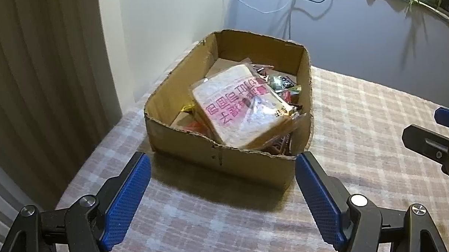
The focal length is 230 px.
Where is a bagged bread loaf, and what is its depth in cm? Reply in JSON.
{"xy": [245, 114], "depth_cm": 24.3}
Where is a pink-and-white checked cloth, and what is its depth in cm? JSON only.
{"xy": [242, 246], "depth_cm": 17.6}
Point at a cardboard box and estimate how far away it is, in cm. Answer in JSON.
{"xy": [228, 47], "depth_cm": 42.8}
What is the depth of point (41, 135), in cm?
28.7
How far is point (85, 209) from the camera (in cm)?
6.5
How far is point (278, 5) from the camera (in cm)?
77.1
